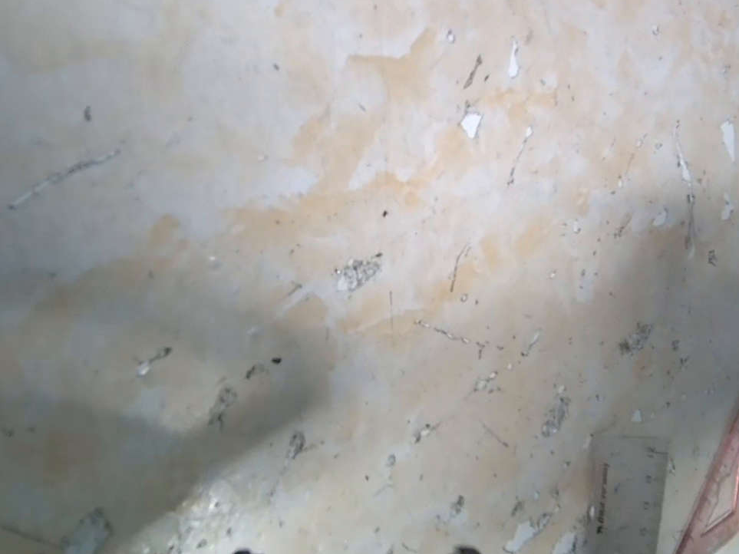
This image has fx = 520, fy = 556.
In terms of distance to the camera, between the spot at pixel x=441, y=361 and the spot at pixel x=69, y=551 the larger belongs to the spot at pixel x=441, y=361.
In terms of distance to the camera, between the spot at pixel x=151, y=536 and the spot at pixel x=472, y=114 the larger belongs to the spot at pixel x=472, y=114.
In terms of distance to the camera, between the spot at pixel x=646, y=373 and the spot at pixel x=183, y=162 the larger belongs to the spot at pixel x=646, y=373.
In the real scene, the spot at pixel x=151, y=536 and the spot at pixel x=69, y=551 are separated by 15 millimetres, point to point.
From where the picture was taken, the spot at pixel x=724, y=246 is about 250 millimetres away.
